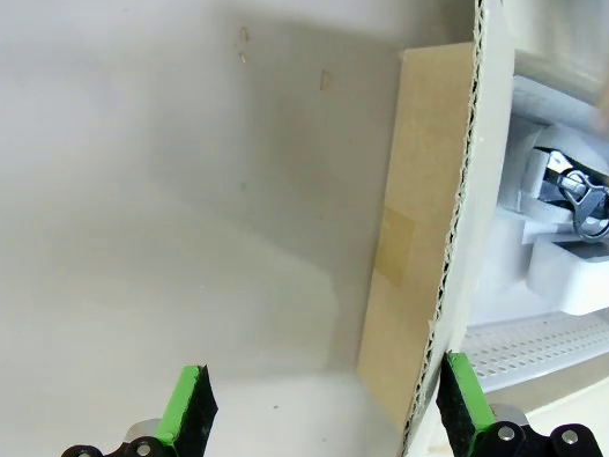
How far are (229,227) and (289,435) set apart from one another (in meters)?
0.197

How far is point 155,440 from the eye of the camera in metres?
0.091

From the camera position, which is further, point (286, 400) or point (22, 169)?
point (286, 400)

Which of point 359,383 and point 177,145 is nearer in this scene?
point 177,145

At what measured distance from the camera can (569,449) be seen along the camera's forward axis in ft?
0.257

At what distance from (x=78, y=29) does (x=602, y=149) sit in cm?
36.2

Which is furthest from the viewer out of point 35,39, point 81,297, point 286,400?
point 286,400

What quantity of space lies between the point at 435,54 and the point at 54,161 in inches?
9.20

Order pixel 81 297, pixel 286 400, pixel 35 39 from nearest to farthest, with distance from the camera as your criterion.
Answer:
1. pixel 35 39
2. pixel 81 297
3. pixel 286 400

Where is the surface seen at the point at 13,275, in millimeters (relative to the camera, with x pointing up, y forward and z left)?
(-27, 222, 187)

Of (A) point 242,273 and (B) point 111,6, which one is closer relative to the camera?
(B) point 111,6

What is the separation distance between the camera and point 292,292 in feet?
0.952

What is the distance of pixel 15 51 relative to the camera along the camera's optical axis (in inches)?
7.38

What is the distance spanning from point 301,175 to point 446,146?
0.308ft

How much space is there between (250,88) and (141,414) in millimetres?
246

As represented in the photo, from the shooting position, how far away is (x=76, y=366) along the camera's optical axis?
25.2 centimetres

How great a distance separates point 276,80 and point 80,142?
0.123 meters

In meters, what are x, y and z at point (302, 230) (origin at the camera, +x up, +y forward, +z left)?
(-0.001, 0.279, 0.002)

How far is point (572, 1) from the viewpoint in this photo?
0.291 m

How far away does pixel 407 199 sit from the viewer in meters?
0.263

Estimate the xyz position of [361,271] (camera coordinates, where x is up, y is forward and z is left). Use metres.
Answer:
(-0.031, 0.303, -0.042)

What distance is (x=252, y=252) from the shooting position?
0.272 metres

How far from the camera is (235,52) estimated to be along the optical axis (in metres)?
0.232
